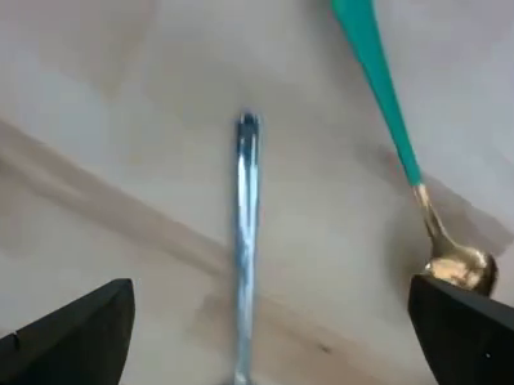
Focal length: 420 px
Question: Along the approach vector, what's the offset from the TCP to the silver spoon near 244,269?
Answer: 82mm.

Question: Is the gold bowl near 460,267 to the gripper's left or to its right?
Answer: From what I can see, right.

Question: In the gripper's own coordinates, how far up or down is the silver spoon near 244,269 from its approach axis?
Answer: The gripper should go 31mm down.

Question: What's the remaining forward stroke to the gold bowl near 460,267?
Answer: About 77mm along the axis.

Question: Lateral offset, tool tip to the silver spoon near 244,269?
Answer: Should be 10mm to the left.

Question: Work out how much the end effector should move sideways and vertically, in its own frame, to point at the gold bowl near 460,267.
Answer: It's 89mm to the right and 28mm down in the gripper's frame.

